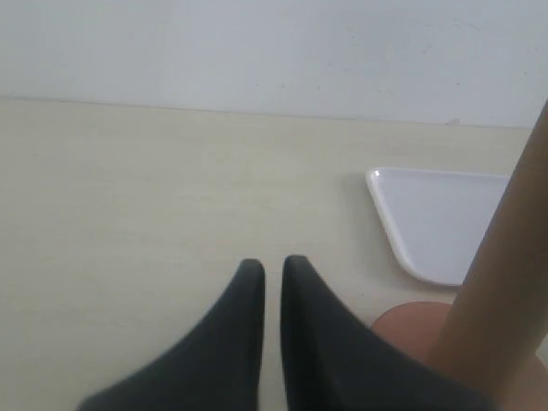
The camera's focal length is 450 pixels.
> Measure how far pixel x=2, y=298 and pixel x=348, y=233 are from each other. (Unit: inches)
Around 12.0 in.
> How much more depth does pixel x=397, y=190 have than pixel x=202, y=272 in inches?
Around 5.3 in.
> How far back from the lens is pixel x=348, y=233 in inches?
Around 18.1 in.
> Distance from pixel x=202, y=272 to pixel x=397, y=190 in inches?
Around 10.1 in.
